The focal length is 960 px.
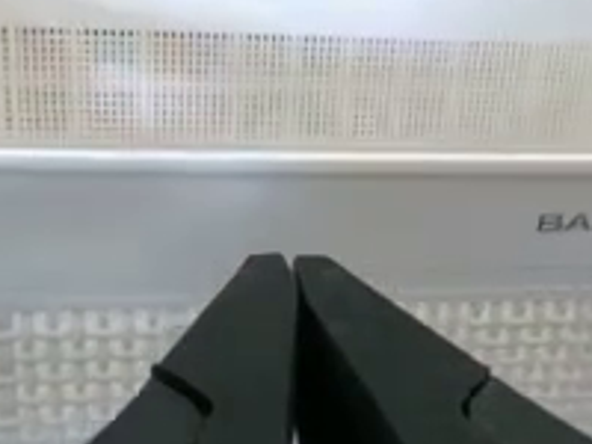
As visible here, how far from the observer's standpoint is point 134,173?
13.0cm

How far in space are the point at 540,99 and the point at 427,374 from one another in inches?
15.58

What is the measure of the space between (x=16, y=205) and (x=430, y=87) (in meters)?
0.331

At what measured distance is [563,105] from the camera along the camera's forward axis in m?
0.456

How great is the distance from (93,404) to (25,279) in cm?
2.3

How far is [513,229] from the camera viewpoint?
0.489 ft

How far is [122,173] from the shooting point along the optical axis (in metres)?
0.130

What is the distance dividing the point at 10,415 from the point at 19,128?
27.1cm

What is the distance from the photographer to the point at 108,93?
15.78 inches

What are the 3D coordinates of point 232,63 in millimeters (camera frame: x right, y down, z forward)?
(-28, -69, 412)

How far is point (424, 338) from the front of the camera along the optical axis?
8.4cm

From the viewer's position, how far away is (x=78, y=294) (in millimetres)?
136

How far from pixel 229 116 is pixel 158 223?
288mm

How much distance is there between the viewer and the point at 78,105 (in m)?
0.399

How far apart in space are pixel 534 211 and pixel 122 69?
0.282 meters

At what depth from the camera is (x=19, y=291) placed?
134mm

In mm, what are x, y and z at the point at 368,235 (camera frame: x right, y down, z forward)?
(10, 2, 143)

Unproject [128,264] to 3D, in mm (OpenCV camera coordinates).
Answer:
(-24, 6, 136)
